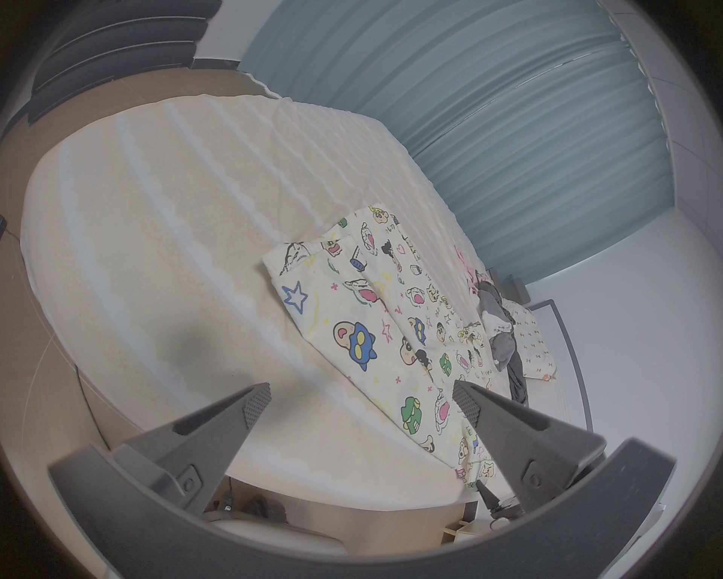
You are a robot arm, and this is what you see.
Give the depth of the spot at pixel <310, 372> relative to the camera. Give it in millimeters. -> 163 millimeters
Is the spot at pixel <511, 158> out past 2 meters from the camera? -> nope
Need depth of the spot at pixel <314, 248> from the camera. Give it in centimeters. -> 20.8 centimeters
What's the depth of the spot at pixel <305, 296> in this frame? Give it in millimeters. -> 172 millimeters
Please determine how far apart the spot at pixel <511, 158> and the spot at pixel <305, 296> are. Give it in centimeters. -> 170.3 centimeters
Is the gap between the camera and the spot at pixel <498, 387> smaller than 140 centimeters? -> yep
